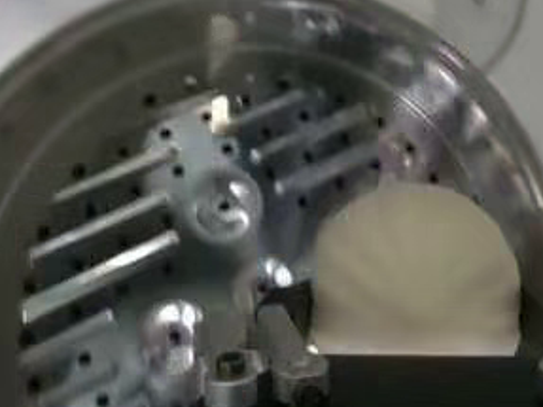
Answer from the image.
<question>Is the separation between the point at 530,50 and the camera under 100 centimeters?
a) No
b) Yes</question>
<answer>b</answer>
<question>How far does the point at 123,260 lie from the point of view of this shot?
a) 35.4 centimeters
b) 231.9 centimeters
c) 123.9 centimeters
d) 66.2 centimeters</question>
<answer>a</answer>
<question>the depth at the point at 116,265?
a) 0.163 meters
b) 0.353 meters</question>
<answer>b</answer>
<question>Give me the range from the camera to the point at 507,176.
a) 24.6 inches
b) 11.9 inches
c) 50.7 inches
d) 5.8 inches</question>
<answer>b</answer>
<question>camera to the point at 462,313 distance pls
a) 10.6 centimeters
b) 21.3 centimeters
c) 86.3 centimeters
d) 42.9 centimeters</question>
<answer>b</answer>
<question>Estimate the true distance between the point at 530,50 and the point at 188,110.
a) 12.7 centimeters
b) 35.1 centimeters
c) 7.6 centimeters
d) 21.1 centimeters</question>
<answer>b</answer>
